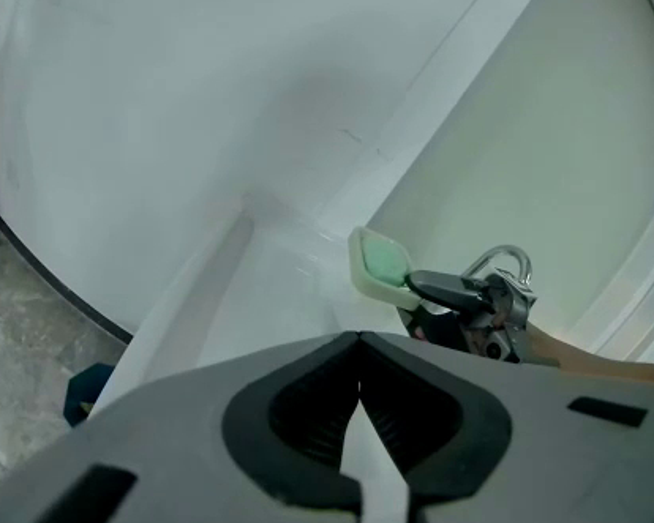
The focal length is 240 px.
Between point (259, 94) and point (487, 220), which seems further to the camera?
point (487, 220)

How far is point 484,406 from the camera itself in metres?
0.055

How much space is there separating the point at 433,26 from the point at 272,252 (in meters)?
0.522

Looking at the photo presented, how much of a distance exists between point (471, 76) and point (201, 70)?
526 millimetres

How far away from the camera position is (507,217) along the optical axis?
2.068 ft

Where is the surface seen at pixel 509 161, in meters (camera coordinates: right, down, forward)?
(0.535, -0.277, 0.536)

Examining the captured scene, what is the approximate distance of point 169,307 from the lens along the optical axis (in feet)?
0.730

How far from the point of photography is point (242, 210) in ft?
1.406

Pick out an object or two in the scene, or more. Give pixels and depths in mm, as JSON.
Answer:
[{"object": "soap dish", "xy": [379, 259], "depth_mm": 268}]

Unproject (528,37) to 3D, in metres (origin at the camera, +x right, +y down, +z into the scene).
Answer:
(0.555, -0.608, 0.336)

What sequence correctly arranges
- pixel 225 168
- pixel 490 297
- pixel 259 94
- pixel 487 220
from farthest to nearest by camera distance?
pixel 487 220 → pixel 225 168 → pixel 259 94 → pixel 490 297

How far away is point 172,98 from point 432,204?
2.227 feet

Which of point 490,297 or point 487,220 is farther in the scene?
point 487,220

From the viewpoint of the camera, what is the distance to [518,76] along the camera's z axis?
15.91 inches

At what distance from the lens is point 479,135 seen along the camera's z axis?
504 millimetres

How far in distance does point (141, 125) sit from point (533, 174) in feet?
3.487

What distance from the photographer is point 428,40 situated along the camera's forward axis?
292mm

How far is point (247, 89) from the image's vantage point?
0.359 m
